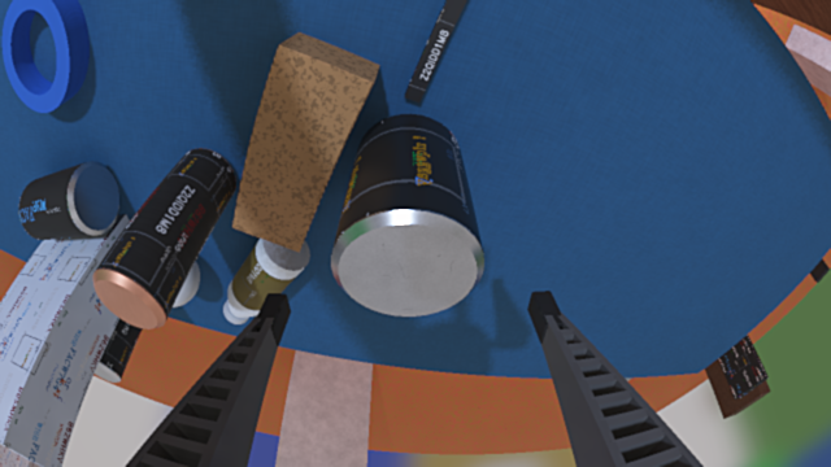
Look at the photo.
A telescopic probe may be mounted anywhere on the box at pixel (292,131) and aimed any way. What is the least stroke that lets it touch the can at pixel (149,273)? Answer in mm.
12
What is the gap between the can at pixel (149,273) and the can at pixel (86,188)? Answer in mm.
84
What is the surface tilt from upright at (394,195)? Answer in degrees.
0
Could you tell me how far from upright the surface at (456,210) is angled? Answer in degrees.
0
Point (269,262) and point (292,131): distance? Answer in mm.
114
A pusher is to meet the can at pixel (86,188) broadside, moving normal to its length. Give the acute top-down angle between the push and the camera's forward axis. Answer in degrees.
3
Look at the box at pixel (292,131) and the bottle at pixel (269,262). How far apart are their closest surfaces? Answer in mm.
12
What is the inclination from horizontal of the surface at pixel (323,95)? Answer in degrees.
0
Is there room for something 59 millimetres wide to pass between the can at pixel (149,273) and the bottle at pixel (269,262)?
No
